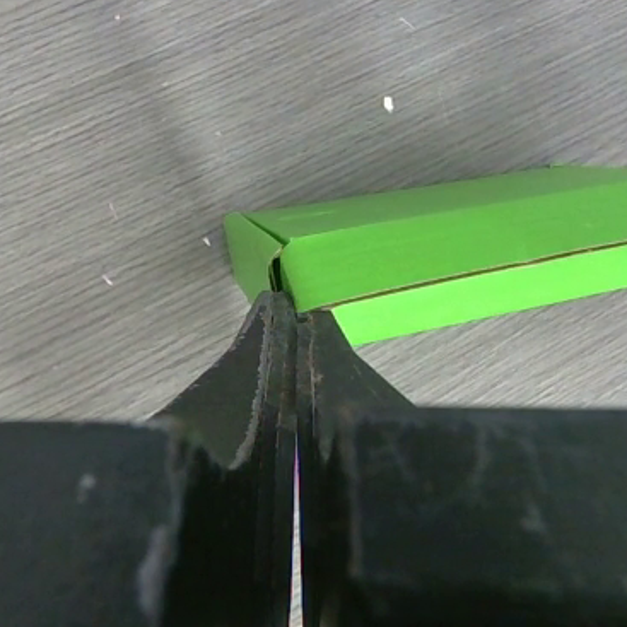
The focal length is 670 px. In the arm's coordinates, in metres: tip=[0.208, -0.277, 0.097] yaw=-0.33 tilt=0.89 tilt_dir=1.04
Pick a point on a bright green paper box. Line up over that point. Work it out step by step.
Bright green paper box: at (431, 257)
Spot straight below the gripper: (244, 288)
Gap right in the image ≈ 0.031 m
Gap up in the image ≈ 0.013 m
Image right, in the arm's axes = (cos(yaw), sin(yaw)) = (cos(-0.33), sin(-0.33)) = (0.946, -0.324)
Image up, in the arm's axes = (-sin(yaw), cos(yaw)) = (0.324, 0.946)
Move = gap right * image right + gap up * image up = 0.031 * (0.946, -0.324) + 0.013 * (0.324, 0.946) = (0.034, 0.002) m
Goal = tip + move = (0.208, -0.277) + (0.034, 0.002) = (0.242, -0.275) m
Length of the move = sqrt(0.034^2 + 0.002^2) = 0.034 m
Lined up before moving (within 0.02 m)? 0.034 >= 0.02, so no
